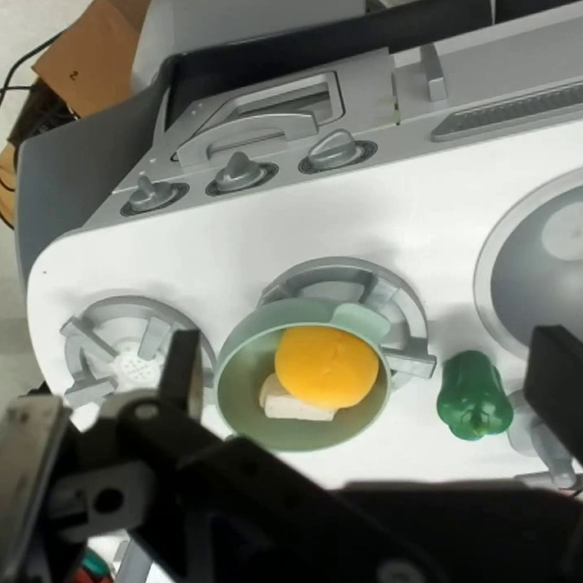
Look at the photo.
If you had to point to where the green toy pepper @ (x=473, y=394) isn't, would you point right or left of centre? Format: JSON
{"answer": "left"}
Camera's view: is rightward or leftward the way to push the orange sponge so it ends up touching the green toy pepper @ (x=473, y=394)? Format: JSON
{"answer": "rightward"}
